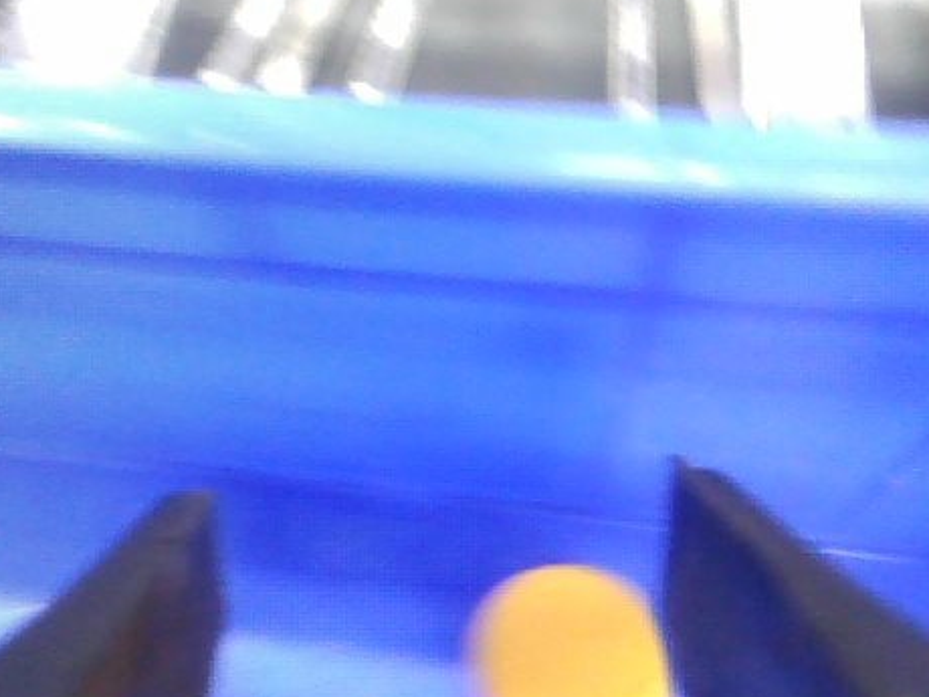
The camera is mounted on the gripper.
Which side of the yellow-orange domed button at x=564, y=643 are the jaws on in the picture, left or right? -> left
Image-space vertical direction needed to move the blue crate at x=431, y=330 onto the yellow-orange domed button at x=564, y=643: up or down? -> down
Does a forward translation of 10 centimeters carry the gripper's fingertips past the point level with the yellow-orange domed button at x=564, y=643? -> yes
